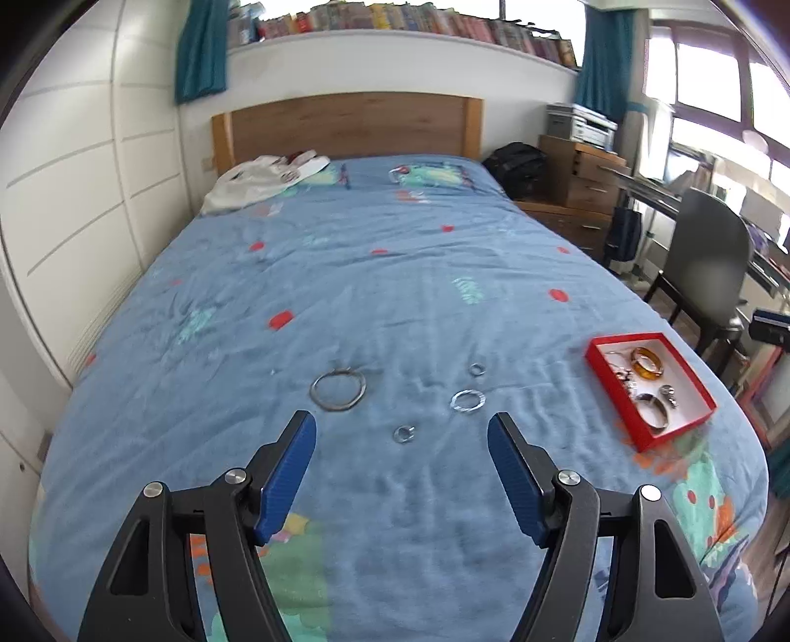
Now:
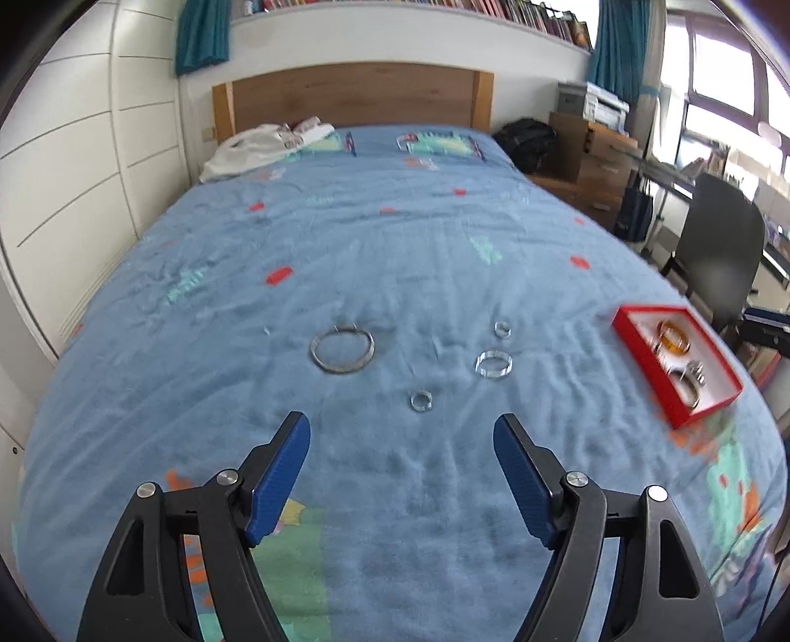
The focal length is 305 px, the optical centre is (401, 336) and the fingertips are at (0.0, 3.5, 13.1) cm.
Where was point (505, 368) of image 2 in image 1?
[478, 404]
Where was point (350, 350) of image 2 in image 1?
[344, 390]
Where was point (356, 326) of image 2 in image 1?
[350, 369]
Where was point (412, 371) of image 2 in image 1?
[396, 409]
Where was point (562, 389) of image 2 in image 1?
[529, 421]
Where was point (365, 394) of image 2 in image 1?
[357, 429]
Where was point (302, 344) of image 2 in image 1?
[303, 385]
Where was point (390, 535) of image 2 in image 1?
[378, 542]
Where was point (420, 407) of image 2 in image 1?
[402, 439]
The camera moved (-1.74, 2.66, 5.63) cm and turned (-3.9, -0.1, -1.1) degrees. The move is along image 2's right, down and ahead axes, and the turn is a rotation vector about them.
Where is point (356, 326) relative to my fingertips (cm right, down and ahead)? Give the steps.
Same point in image 1: (350, 369)
Lens distortion: small
With the camera's turn undone = (350, 369) rotated by (3.9, 0.1, 1.1) degrees = (350, 347)
Disparity in y = 347 - 326 = 21 px
Pixels from centre = 347 - 336 = 11 px
Depth = (focal length × move down - pixels from centre × move ahead) / disparity = (305 × 2.66 - 11 × 5.63) / 21 = (811.3 - 61.93) / 21 = 749.37 / 21 = 35.7 cm
Right of the camera = (x - centre x) × depth / focal length = (356 - 401) × 35.7 / 305 = -5.3 cm
Down from the camera = (y - centre y) × depth / focal length = (326 - 336) × 35.7 / 305 = -1.2 cm
Offset = (right, down, depth) - fingertips = (-5.3, -1.2, 35.7) - (0.0, 3.5, 13.1) = (-5.3, -4.7, 22.6) cm
Is that point where the fingertips would close? no
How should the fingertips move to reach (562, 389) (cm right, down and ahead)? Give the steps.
Same point in image 1: (529, 421)
Lens distortion: too large to triangulate
Estimated depth ≈ 29.2 cm
Right of the camera ≈ 17.3 cm
Down from the camera ≈ 5.7 cm
Offset = (right, down, depth) - fingertips = (17.3, 5.7, 29.2) - (0.0, 3.5, 13.1) = (17.3, 2.2, 16.1) cm
Is that point where the fingertips would close? no
